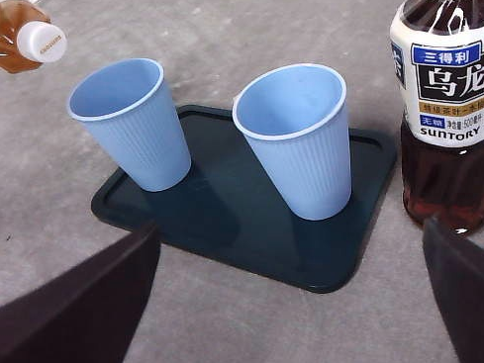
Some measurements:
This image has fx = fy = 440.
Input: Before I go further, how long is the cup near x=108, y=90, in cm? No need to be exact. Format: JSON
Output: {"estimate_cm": 12}
